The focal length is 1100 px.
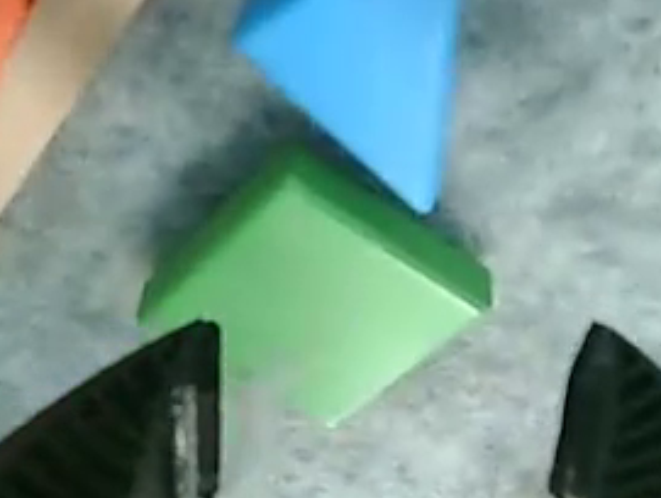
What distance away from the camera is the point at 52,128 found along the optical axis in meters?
0.134

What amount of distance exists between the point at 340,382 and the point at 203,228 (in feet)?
0.100

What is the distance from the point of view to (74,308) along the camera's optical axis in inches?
6.56

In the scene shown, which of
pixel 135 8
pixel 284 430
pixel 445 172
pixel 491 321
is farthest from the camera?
pixel 284 430

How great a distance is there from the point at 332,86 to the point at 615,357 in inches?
1.65

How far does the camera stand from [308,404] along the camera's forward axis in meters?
0.164

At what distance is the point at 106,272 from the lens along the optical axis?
0.161 meters

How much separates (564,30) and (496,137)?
17mm

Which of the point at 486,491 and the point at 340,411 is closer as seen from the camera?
the point at 340,411

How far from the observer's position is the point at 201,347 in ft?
0.376

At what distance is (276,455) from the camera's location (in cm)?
19.0

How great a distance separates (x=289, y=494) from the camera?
19.8cm

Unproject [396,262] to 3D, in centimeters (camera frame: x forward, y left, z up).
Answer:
(14.2, -0.8, -0.2)

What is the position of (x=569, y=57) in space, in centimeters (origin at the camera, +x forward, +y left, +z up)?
(12.8, -2.8, 2.2)

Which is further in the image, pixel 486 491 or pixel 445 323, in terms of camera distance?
pixel 486 491

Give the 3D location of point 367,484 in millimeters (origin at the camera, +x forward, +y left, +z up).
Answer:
(194, -6, -40)

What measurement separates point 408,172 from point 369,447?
0.226ft

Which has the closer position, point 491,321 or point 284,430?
point 491,321

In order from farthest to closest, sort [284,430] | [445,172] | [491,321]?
1. [284,430]
2. [491,321]
3. [445,172]

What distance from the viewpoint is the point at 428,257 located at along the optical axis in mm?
145

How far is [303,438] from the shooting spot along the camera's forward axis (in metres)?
0.186

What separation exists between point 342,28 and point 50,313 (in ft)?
0.246
